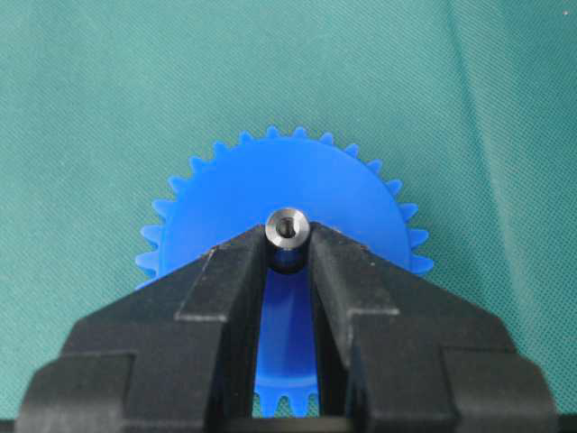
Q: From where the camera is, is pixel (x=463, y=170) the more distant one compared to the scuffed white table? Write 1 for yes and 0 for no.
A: no scuffed white table in view
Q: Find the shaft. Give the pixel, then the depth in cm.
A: (x=289, y=228), 16.1 cm
